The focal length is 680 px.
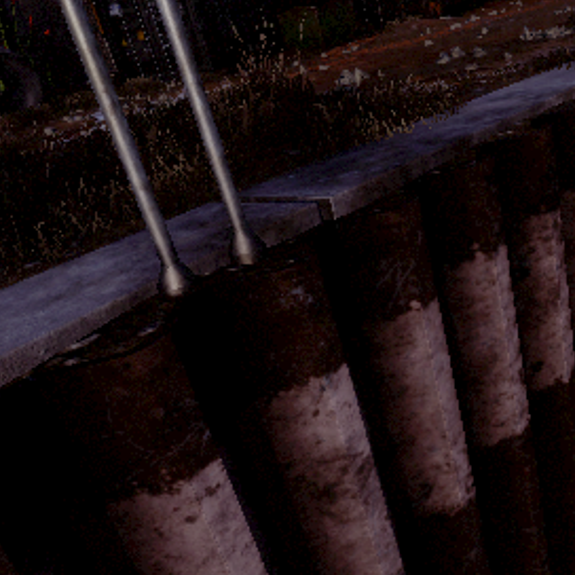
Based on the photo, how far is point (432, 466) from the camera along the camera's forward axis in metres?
2.51

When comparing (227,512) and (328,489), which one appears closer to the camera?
(227,512)

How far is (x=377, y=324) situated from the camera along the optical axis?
2318 mm

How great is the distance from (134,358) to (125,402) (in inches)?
4.5

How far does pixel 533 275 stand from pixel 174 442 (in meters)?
1.95

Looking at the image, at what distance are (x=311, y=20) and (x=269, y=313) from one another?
556 inches

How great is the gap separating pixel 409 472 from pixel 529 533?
1.02 metres

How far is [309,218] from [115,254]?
2.16 ft

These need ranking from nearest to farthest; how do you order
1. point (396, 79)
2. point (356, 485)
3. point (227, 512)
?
point (227, 512) → point (356, 485) → point (396, 79)

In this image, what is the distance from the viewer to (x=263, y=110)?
4292 millimetres

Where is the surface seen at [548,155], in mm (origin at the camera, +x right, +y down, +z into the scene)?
(1136, -567, 2834)

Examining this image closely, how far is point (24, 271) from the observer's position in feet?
8.97

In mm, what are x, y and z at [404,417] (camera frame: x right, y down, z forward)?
(441, 488, 2439)

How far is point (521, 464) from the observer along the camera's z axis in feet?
9.58

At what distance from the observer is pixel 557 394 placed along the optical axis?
3.18 metres

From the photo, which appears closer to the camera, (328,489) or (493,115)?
(328,489)

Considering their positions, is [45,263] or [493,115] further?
[493,115]

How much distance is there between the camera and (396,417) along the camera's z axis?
2.44 metres

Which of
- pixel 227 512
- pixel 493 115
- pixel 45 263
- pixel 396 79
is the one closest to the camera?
pixel 227 512

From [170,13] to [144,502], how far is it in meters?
1.27

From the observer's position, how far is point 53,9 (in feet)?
59.3

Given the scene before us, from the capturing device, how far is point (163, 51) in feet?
48.6

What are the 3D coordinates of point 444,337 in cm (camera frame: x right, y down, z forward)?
(58, 19, 241)
